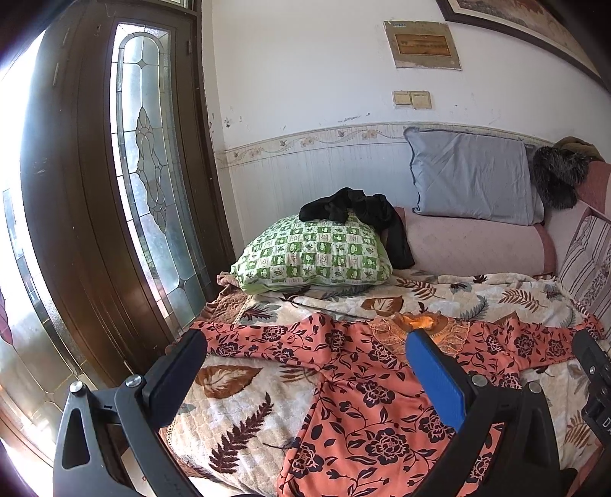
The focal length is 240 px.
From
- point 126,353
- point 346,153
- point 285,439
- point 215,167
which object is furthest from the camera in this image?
point 215,167

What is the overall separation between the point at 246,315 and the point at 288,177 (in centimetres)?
73.2

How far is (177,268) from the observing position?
38.50 inches

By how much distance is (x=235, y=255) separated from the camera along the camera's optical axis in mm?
1340

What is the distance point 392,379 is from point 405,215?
65.5cm

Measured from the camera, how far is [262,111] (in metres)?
1.00

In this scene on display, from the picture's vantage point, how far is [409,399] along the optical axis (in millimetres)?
355

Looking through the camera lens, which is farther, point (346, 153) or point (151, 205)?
point (346, 153)

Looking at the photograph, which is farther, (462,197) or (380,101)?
(380,101)

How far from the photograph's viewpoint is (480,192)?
0.70 m

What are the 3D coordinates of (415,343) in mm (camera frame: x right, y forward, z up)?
(53, 98, -38)

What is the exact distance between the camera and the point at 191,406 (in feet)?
1.28

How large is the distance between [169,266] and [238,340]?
0.59 meters

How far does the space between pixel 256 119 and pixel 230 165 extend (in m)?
0.30

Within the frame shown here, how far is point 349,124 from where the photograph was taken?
908 millimetres

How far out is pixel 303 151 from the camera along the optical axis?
103.4 cm

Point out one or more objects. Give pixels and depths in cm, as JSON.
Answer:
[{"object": "leaf-print bedspread", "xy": [237, 413], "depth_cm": 38.1}, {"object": "black garment", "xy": [359, 210], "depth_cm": 81.8}, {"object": "wooden door", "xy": [115, 191], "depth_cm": 63.3}, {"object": "green checked pillow", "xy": [317, 256], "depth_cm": 71.3}]

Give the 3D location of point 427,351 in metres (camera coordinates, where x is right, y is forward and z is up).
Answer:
(0.053, 0.086, -0.038)
